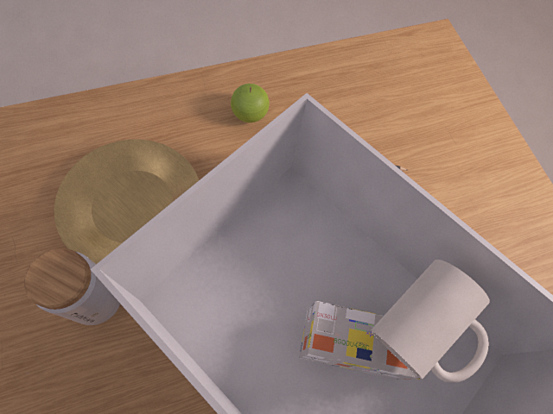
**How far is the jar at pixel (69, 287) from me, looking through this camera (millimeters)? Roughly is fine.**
Around 414 millimeters.

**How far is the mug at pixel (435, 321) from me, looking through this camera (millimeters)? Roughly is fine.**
Around 403 millimeters.

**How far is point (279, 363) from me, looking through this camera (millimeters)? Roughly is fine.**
Around 519 millimeters.

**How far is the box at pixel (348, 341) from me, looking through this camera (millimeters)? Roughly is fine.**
Around 463 millimeters.

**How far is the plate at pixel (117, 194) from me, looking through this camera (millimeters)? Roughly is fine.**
Around 589 millimeters.

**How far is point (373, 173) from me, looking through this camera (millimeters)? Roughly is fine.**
Around 480 millimeters.

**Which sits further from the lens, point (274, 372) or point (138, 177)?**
Point (138, 177).

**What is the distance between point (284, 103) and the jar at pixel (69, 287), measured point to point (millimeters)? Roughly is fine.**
Around 428 millimeters.

